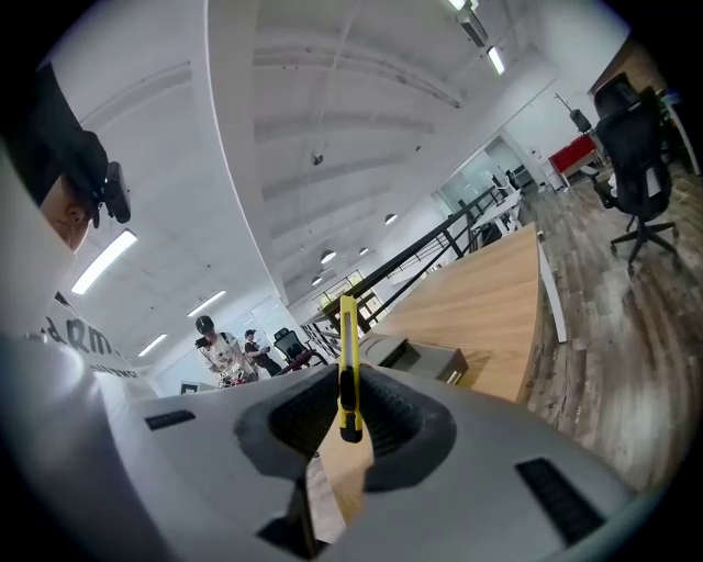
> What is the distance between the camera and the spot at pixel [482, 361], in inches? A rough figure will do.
It's 10 in away.
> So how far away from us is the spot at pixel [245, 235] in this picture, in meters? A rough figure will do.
Somewhere near 3.65 m.
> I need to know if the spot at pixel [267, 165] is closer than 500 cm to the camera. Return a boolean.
true
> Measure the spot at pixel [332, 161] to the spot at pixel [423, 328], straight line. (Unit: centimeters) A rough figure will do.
Around 402 cm, point to point.
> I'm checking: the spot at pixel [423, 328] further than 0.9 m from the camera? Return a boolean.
false
